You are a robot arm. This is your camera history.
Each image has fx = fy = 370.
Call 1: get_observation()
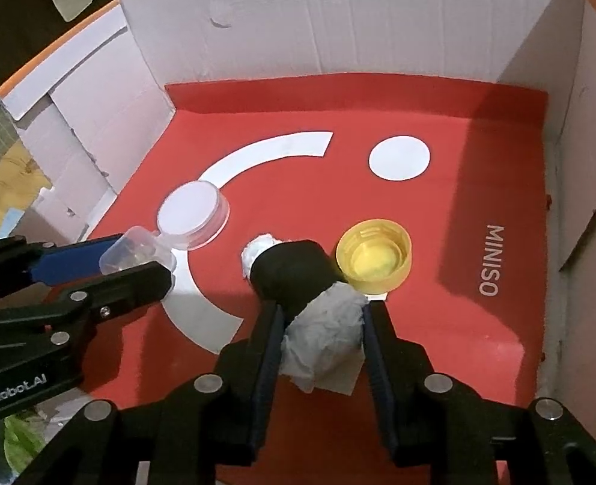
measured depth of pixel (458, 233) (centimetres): 15
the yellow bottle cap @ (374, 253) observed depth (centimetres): 15
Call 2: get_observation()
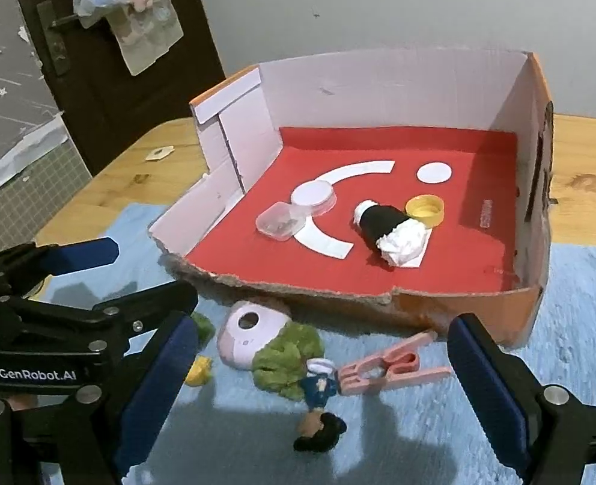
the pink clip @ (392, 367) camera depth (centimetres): 19
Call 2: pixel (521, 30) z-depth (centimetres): 91
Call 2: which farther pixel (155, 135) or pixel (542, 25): pixel (542, 25)
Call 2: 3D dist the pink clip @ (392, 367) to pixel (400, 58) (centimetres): 26
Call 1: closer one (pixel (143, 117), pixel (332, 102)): pixel (332, 102)
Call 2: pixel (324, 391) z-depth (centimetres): 19
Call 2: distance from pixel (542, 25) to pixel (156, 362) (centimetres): 135
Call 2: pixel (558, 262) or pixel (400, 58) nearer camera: pixel (558, 262)
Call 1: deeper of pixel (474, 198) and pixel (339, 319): pixel (474, 198)
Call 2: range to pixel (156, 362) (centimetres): 9
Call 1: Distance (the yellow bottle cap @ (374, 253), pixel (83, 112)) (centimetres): 20
